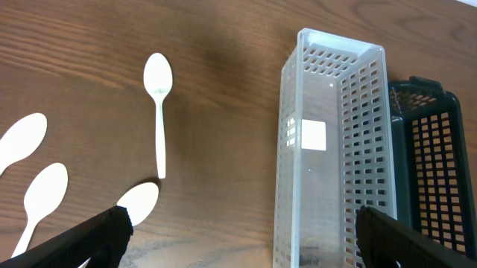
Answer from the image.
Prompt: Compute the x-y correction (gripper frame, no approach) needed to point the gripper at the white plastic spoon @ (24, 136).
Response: 258mm to the left; 56mm down

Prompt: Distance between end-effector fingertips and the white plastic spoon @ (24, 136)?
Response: 322mm

